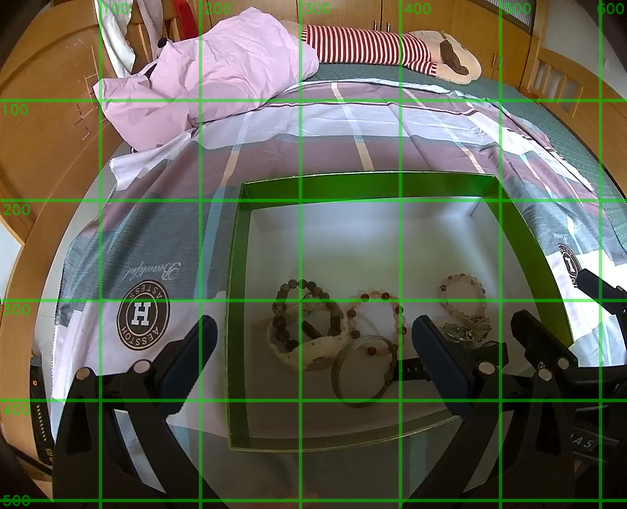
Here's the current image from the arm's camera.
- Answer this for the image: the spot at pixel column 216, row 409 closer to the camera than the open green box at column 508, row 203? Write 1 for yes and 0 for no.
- 1
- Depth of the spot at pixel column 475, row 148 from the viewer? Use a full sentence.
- The depth of the spot at pixel column 475, row 148 is 14.2 inches.
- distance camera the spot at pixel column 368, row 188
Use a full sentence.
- From the viewpoint of this photo, the spot at pixel column 368, row 188 is 8.6 inches away.
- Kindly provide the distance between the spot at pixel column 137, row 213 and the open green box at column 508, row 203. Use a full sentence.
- The vector from the spot at pixel column 137, row 213 to the open green box at column 508, row 203 has a length of 17.6 inches.
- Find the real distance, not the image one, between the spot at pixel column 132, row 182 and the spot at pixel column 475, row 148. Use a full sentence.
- The segment joining the spot at pixel column 132, row 182 and the spot at pixel column 475, row 148 has a length of 24.3 inches.
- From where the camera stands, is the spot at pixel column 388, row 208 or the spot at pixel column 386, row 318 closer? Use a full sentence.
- In this photo, of the spot at pixel column 388, row 208 and the spot at pixel column 386, row 318, the one closer to the camera is the spot at pixel column 386, row 318.
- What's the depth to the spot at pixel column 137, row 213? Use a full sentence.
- The estimated depth of the spot at pixel column 137, row 213 from the camera is 10.1 inches.
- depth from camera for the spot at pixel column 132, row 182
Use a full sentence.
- The spot at pixel column 132, row 182 is at a depth of 11.7 inches.
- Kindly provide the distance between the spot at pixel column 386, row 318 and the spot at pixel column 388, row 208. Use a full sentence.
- Measured in 3D, the distance from the spot at pixel column 386, row 318 to the spot at pixel column 388, row 208 is 4.4 inches.
